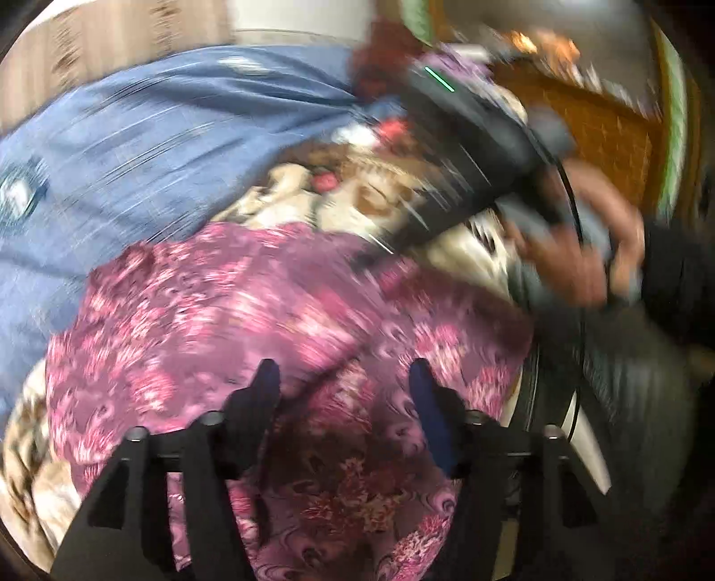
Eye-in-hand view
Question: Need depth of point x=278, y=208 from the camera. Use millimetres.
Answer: About 442 millimetres from the camera.

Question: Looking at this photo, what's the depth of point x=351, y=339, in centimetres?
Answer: I'd say 21.7 centimetres.

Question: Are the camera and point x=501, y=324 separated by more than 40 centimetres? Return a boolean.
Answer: false

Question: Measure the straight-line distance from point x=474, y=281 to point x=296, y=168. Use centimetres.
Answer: ~41.3 centimetres

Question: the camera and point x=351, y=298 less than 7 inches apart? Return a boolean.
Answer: false

